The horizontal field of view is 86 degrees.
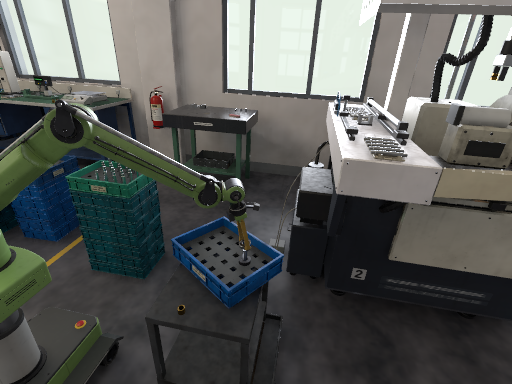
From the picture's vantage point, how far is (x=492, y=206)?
1302 mm

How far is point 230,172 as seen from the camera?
311.3 centimetres

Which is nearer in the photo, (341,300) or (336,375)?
(336,375)

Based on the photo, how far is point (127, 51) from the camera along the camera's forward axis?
136.86 inches

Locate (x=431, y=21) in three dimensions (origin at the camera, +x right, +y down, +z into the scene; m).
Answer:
(1.750, -1.700, 2.761)

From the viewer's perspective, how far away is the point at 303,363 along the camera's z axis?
1.46m

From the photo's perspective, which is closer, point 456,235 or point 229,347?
point 229,347

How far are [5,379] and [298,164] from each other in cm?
321.1

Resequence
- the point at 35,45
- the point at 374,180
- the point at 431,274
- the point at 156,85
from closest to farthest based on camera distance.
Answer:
the point at 374,180 → the point at 431,274 → the point at 156,85 → the point at 35,45

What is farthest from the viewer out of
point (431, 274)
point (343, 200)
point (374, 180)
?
point (431, 274)

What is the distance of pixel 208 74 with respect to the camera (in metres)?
3.40

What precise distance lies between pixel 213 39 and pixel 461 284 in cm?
328.3

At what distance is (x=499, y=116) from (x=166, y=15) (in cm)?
322.0

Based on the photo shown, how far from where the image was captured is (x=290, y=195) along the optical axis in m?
3.22

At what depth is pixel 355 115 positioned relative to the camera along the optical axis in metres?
1.70

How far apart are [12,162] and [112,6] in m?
3.41

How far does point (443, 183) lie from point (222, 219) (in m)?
0.98

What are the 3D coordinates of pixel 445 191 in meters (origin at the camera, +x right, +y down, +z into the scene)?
(0.698, -0.002, 1.019)

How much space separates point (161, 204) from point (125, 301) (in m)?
1.28

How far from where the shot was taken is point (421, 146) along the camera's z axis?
1.87m

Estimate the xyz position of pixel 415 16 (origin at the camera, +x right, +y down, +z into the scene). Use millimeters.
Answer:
(854, -939, 1482)

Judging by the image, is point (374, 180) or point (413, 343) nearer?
point (374, 180)

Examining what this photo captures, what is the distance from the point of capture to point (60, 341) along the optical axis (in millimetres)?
1264
